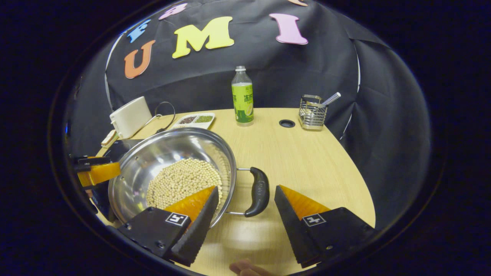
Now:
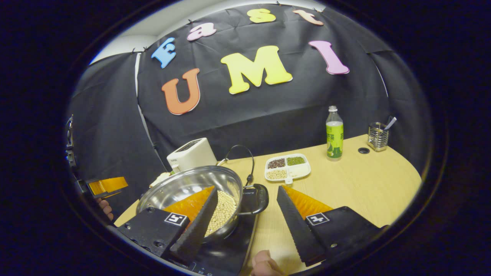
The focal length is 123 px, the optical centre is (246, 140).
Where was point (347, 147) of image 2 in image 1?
[268, 116]
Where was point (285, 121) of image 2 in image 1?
[216, 83]
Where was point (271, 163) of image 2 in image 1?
[184, 119]
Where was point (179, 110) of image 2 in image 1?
[132, 74]
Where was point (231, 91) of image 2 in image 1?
[173, 56]
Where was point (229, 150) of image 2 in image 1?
[166, 108]
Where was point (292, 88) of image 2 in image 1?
[230, 52]
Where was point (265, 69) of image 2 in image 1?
[209, 36]
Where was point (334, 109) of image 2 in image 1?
[243, 69]
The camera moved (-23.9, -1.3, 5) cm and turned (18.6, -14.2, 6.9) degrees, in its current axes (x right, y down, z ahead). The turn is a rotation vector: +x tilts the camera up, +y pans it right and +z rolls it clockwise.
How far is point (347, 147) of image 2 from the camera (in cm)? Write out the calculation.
Same point in image 1: (268, 116)
Lens distortion: too large to triangulate
Estimated depth ≈ 41.1 cm
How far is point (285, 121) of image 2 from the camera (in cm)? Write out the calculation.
Same point in image 1: (216, 83)
Lens distortion: too large to triangulate
Estimated depth ≈ 62.2 cm
